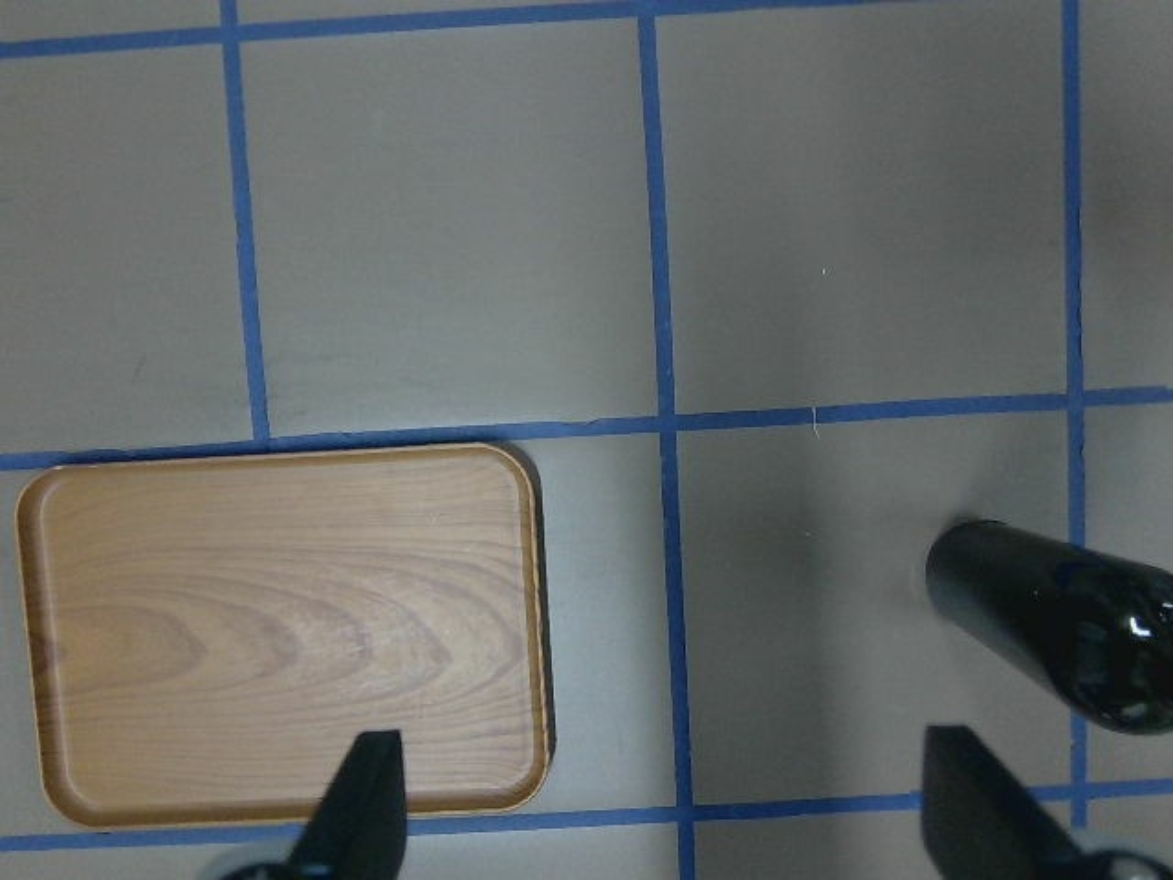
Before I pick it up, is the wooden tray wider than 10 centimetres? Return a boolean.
True

